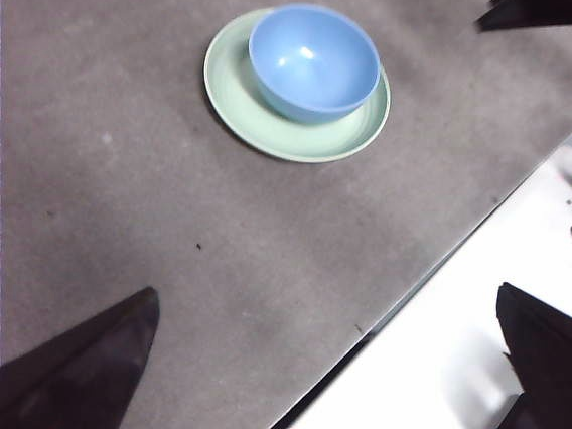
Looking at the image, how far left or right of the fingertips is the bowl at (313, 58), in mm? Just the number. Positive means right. -20
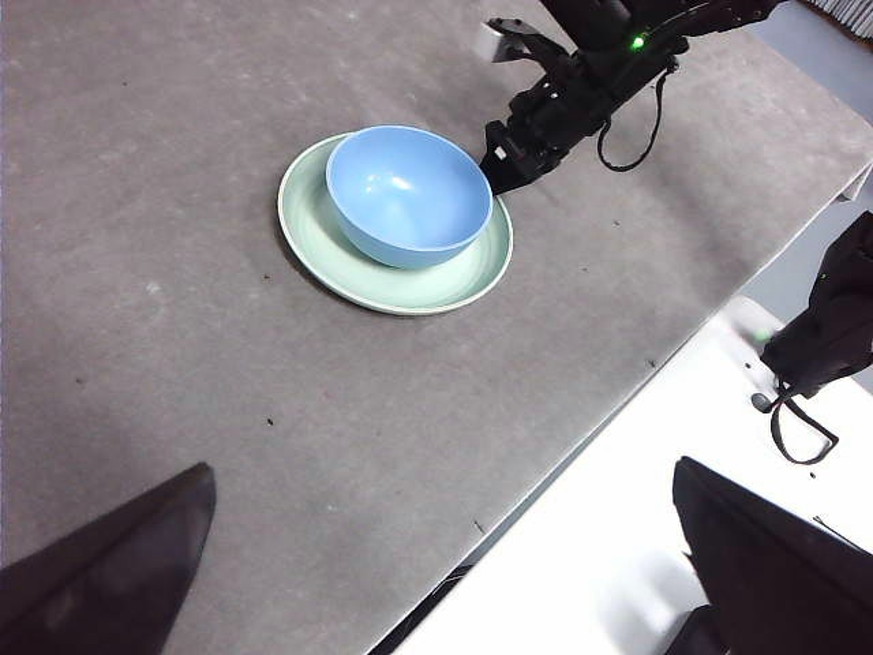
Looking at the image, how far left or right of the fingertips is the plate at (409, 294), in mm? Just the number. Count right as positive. -31
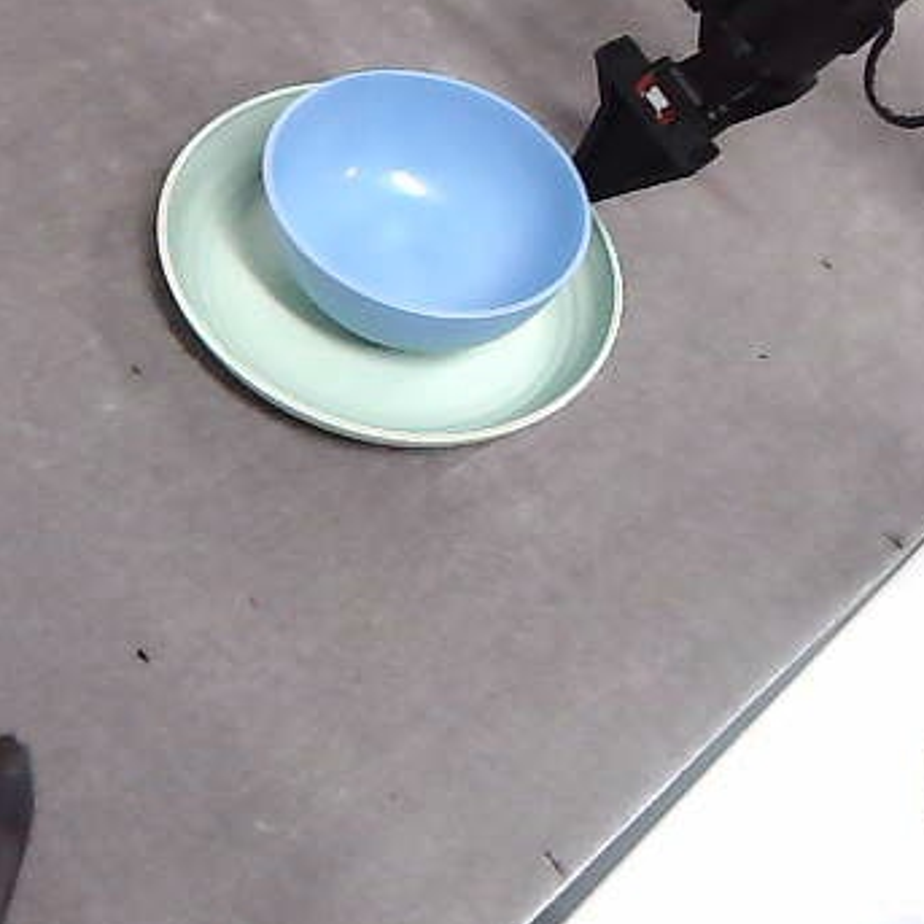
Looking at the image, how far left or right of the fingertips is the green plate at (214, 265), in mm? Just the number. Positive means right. -116
